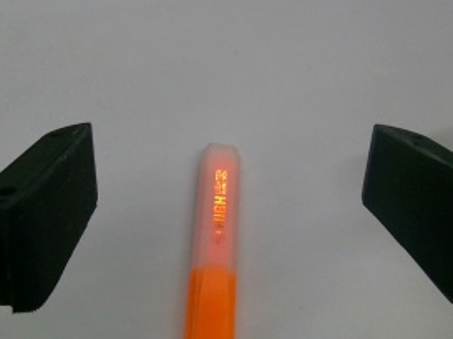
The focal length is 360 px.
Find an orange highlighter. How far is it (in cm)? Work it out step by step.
Location: (213, 270)
Opposite edges: (194, 242), (235, 243)
Size in pixels = √((235 - 194)² + (243 - 242)²) = 41 px
Physical size ≈ 2.3 cm
Distance from the camera = focal length × physical size / size in pixels = 360 × 2.3 / 41 = 20.2 cm
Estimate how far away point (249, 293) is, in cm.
19.5
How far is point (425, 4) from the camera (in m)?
0.397
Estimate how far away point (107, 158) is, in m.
0.231
